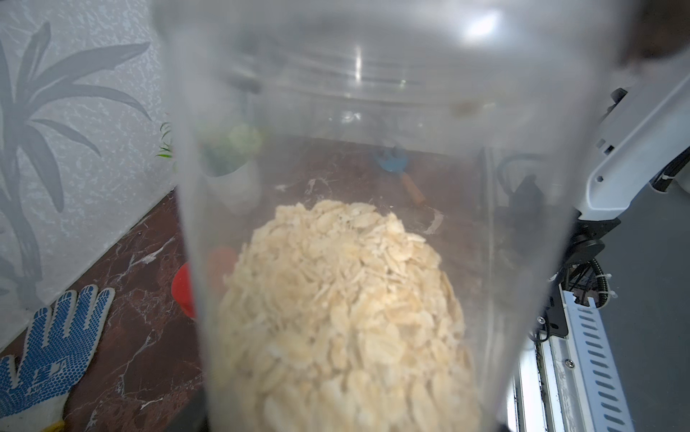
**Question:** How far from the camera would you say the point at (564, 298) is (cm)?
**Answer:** About 36.6 centimetres.

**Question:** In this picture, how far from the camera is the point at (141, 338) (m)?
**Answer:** The point at (141, 338) sits about 0.376 metres away.

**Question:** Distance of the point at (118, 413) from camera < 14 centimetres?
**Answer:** No

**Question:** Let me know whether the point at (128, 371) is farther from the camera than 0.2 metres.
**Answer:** Yes

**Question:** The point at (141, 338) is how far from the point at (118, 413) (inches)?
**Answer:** Roughly 3.5 inches in a straight line.

